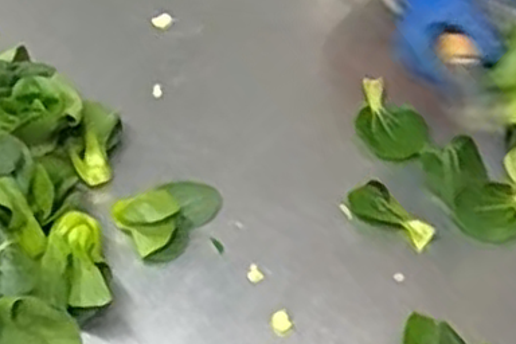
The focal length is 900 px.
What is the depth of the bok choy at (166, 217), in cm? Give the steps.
Edge pixels: (120, 231), (221, 197)
Real size: about 8.8 cm
Apparent size = sqrt((221 - 120)^2 + (231 - 197)^2) = 107 px
Distance from the camera = focal length * real size / apparent size = 900 * 8.8 / 107 = 74.0 cm
